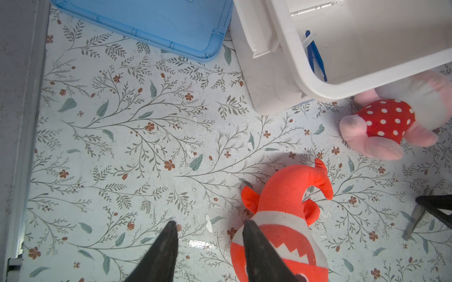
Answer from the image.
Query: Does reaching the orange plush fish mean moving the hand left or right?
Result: right
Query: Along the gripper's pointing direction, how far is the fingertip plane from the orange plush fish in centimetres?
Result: 9.1
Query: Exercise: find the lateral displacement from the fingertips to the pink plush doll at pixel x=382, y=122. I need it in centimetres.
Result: 29.3 right
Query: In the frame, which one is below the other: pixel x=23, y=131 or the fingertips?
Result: the fingertips
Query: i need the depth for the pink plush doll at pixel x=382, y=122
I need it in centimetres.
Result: 27.0
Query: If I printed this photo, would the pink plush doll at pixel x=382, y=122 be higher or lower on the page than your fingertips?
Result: higher
